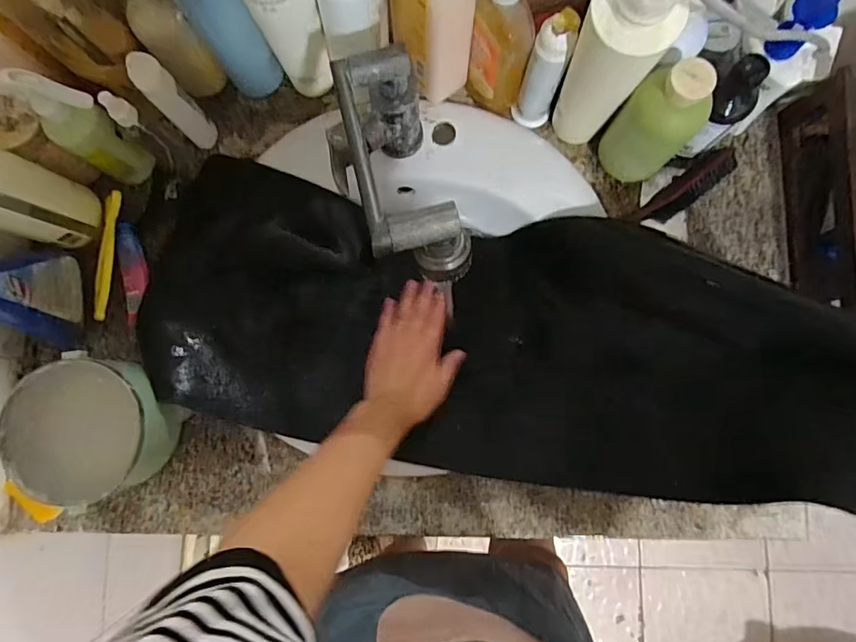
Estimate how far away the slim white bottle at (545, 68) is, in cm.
52.9
